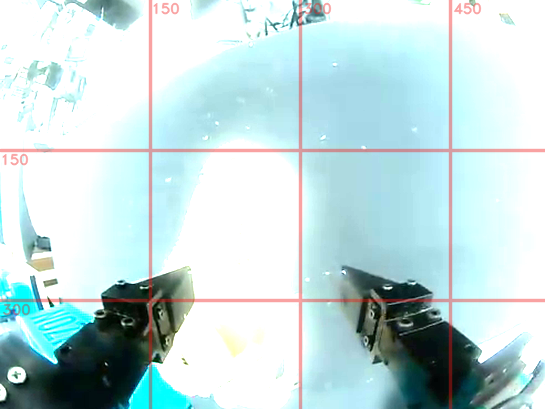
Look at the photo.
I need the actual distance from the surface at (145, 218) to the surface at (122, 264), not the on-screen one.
9.5 cm
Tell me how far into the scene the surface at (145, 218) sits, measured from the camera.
28.9 cm
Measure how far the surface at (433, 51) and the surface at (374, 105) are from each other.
11.9 cm
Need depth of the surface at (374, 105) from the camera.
20.6 cm
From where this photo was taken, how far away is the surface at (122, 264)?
30.2 cm
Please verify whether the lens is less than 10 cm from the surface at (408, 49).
no
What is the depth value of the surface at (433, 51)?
18.2 cm
